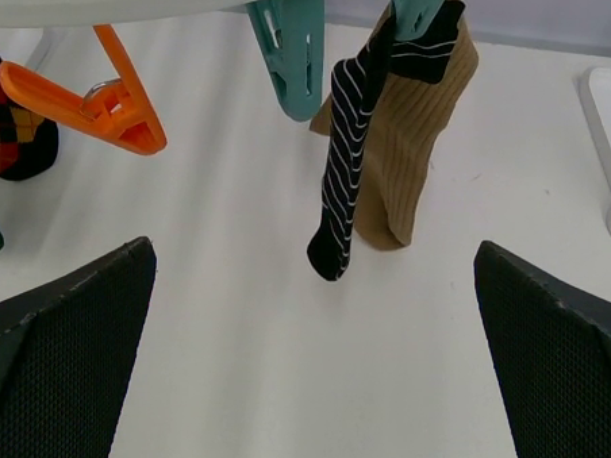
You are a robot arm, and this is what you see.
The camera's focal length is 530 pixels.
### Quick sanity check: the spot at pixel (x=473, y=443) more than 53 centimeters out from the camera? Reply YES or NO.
NO

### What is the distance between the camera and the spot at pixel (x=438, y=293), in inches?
That's 17.2 inches.

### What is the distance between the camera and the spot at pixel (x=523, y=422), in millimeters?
It's roughly 117 millimeters from the lens.

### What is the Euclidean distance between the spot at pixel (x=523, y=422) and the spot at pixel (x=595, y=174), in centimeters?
Around 45.8 centimeters.

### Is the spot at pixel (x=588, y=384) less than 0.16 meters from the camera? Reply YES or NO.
YES

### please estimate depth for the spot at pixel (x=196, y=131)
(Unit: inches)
Maybe 19.8 inches.

